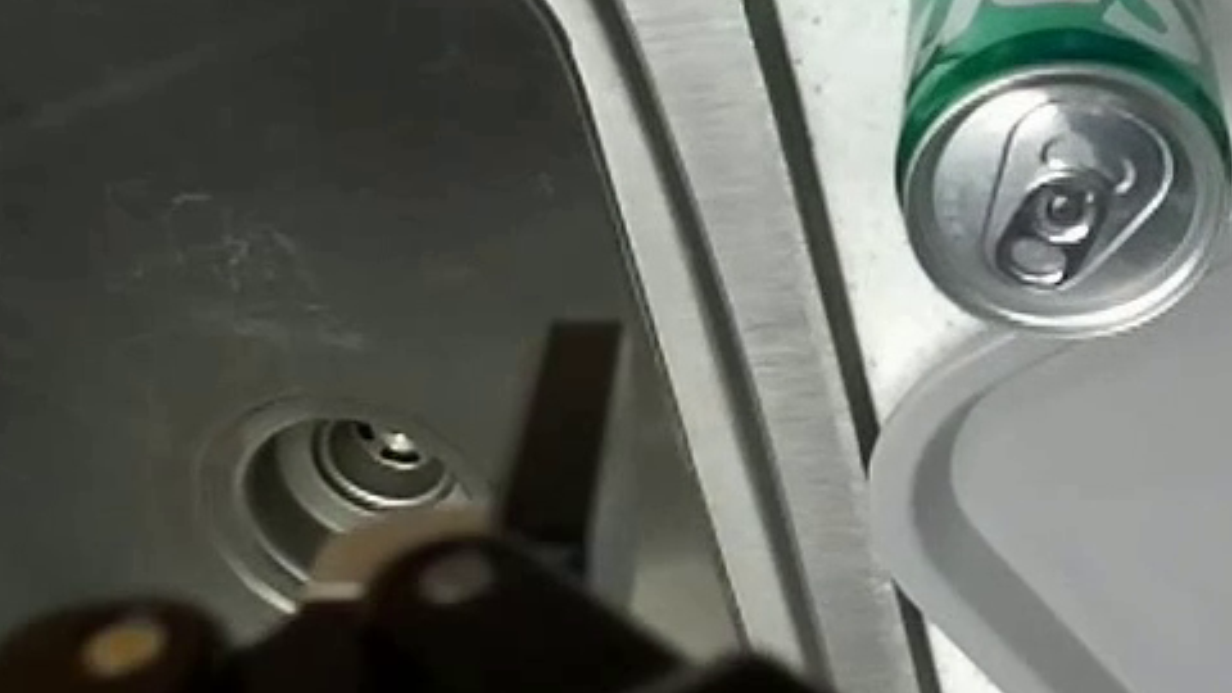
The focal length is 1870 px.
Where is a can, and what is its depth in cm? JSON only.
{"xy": [1069, 150], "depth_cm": 30.8}
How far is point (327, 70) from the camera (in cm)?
58.8
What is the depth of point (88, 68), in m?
0.597
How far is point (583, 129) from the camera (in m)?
0.439
